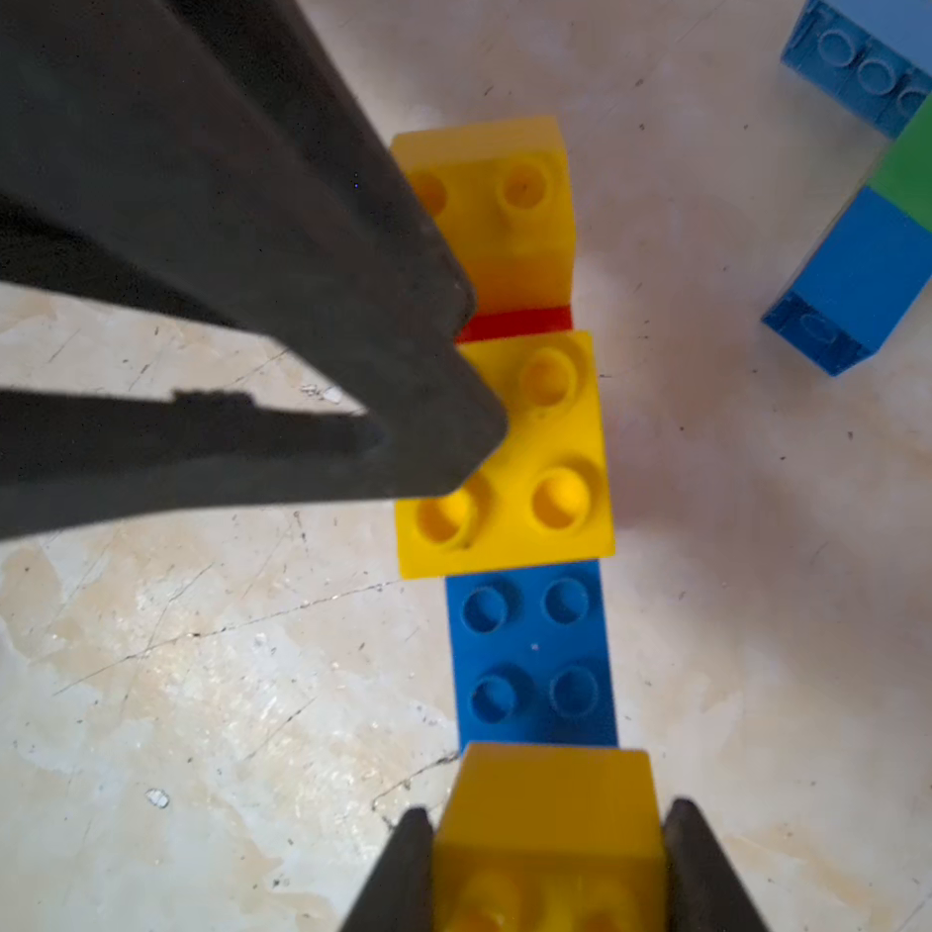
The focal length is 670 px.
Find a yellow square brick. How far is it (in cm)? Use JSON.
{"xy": [547, 847], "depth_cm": 8.7}
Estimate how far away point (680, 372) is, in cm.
23.2
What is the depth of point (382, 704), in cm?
22.6
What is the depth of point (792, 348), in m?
0.231
